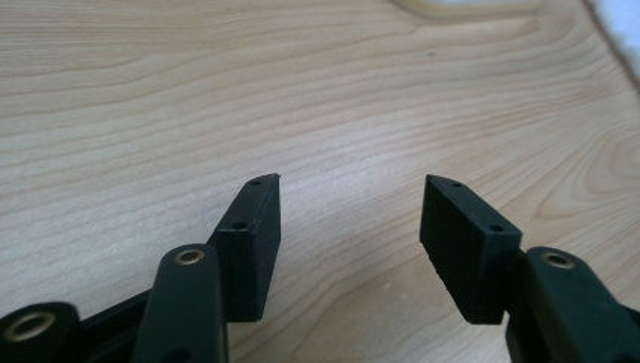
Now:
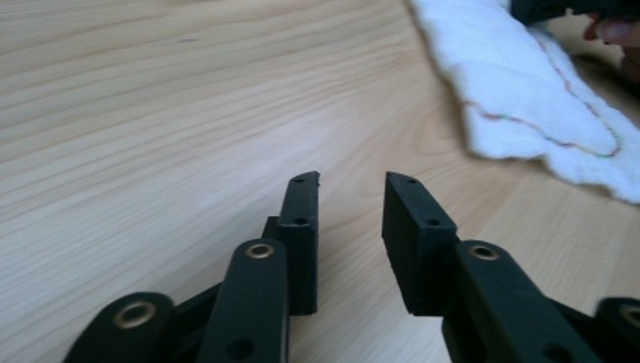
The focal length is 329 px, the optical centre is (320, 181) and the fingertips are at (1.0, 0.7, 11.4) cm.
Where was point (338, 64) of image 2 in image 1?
[540, 88]
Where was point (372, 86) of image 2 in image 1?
[569, 111]
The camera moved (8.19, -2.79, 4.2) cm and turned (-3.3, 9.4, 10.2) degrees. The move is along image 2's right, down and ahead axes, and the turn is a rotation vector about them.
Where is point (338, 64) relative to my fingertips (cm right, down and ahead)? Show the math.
In image 1: (540, 88)
Lens distortion: small
Without the rotation = (540, 88) rotated by (3.3, -9.4, -10.2) degrees = (453, 45)
Disparity in x = 453 - 338 = 115 px
Pixels from centre = 453 - 320 = 133 px
Depth = (focal length * move right - pixels from centre * move ahead) / disparity = (329 * 8.19 - 133 * 4.2) / 115 = (2694.51 - 558.6) / 115 = 2135.91 / 115 = 18.6 cm
Right of the camera = (x - centre x) * depth / focal length = (338 - 320) * 18.6 / 329 = 1.0 cm
Down from the camera = (y - centre y) * depth / focal length = (64 - 181) * 18.6 / 329 = -6.6 cm
Offset = (right, down, depth) - fingertips = (1.0, -6.6, 18.6) - (1.0, 0.7, 11.4) = (0.0, -7.3, 7.2) cm
Between the fingers? no
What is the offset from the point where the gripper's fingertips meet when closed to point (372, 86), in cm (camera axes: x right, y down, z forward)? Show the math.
In image 1: (569, 111)
Lens distortion: small
Without the rotation = (569, 111) rotated by (3.3, -9.4, -10.2) degrees = (480, 64)
Disparity in x = 480 - 372 = 108 px
Pixels from centre = 480 - 320 = 160 px
Depth = (focal length * move right - pixels from centre * move ahead) / disparity = (329 * 8.19 - 160 * 4.2) / 108 = (2694.51 - 672) / 108 = 2022.51 / 108 = 18.7 cm
Right of the camera = (x - centre x) * depth / focal length = (372 - 320) * 18.7 / 329 = 3.0 cm
Down from the camera = (y - centre y) * depth / focal length = (86 - 181) * 18.7 / 329 = -5.4 cm
Offset = (right, down, depth) - fingertips = (3.0, -5.4, 18.7) - (1.0, 0.7, 11.4) = (2.0, -6.1, 7.3) cm
Between the fingers? no
